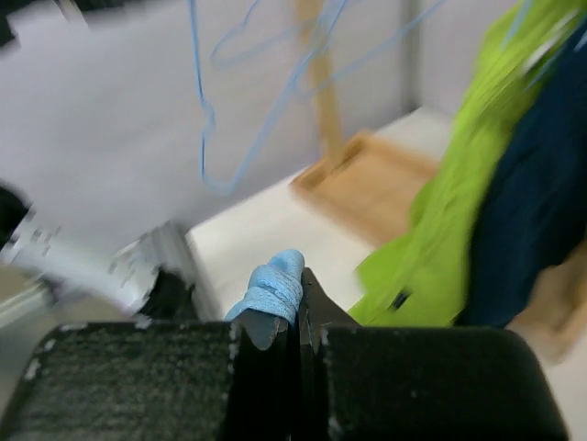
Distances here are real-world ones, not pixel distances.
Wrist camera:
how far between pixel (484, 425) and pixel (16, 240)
54.0 centimetres.
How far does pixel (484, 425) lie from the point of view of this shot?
3.7 centimetres.
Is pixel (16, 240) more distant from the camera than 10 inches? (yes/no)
Yes.
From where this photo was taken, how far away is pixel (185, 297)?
57.8 centimetres.
